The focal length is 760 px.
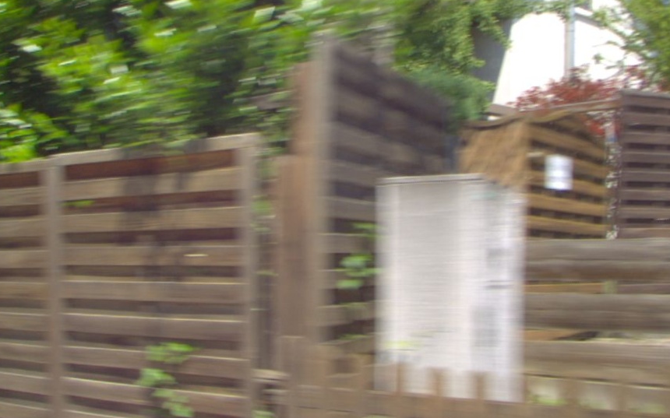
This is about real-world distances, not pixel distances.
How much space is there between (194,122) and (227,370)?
109 centimetres

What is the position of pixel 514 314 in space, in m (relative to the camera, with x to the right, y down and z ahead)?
(0.83, 0.48, 3.68)

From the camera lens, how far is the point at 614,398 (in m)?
4.48

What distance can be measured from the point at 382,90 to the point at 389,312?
108cm

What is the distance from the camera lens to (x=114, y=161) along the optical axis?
357 centimetres

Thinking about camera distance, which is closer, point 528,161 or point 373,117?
point 373,117

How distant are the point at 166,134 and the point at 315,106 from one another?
695 mm

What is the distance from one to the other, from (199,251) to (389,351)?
3.04ft

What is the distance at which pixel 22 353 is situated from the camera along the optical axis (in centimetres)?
385

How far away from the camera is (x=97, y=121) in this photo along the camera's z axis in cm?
394

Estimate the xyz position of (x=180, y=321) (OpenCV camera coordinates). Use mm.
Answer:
(-706, 489, 3412)

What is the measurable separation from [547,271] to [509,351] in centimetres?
129

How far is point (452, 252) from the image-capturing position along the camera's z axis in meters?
3.16

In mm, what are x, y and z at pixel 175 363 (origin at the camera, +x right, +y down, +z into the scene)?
(-719, 669, 3358)

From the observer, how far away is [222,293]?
3.29 meters

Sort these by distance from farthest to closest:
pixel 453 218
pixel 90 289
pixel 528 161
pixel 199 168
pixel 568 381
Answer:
pixel 528 161, pixel 568 381, pixel 90 289, pixel 199 168, pixel 453 218

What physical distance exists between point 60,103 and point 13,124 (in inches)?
11.5

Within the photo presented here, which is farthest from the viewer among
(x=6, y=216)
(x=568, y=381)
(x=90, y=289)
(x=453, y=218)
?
(x=568, y=381)

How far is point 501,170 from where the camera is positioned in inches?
212

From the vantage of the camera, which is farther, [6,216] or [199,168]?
[6,216]

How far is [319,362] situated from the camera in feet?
10.1

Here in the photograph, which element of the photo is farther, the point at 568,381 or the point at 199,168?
the point at 568,381

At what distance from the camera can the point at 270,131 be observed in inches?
174
